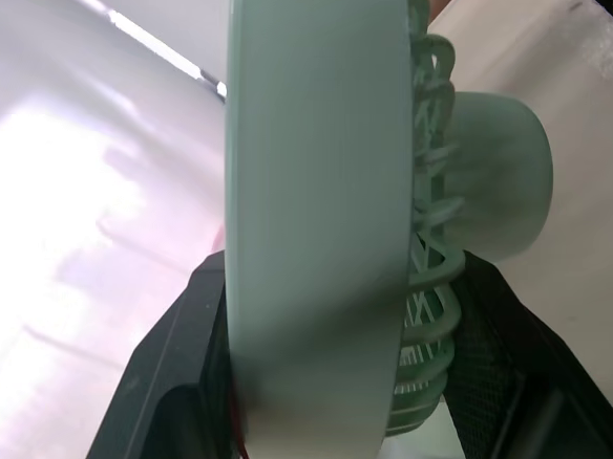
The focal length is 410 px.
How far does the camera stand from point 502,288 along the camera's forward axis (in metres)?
0.069

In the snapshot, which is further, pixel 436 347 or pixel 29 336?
pixel 29 336

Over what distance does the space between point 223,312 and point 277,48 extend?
4.0cm

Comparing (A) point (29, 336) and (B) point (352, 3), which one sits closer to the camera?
(B) point (352, 3)

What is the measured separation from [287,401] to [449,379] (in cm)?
3.1

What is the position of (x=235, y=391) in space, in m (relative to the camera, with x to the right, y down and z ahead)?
(-0.011, 0.024, 0.062)

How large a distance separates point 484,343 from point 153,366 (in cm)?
4.8

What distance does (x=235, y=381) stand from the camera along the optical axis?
6.1 cm

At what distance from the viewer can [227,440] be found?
2.44 inches

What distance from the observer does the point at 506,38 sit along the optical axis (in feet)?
1.396

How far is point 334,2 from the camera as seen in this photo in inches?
2.26

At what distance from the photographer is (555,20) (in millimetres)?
367

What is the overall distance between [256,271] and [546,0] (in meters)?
0.478

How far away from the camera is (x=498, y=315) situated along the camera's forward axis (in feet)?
0.207

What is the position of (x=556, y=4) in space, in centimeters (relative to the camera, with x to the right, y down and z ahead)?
(23.5, -21.2, 37.9)

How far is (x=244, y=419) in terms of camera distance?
0.209 ft

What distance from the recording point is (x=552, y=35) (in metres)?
0.361

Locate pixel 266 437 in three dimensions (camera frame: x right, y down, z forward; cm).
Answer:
(-0.7, 3.3, 6.6)
